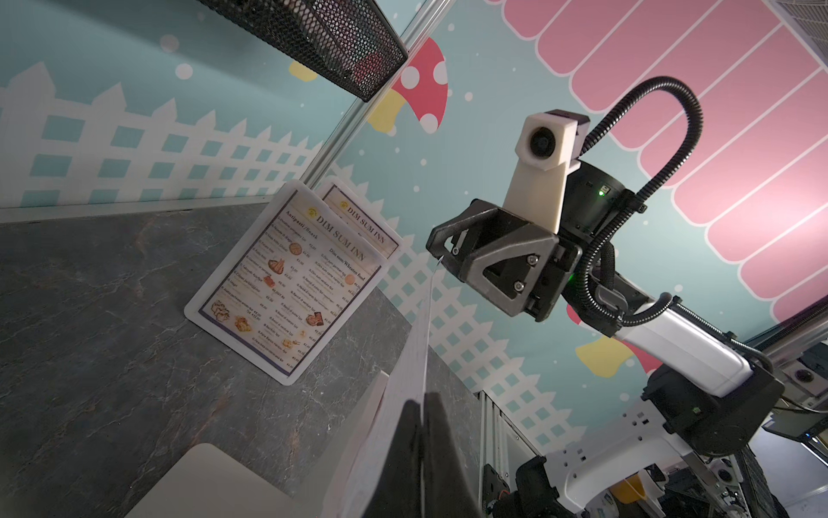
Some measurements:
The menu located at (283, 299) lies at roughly 38.7 cm from the camera.
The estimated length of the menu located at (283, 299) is 21.8 cm.
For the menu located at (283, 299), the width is 15.4 cm.
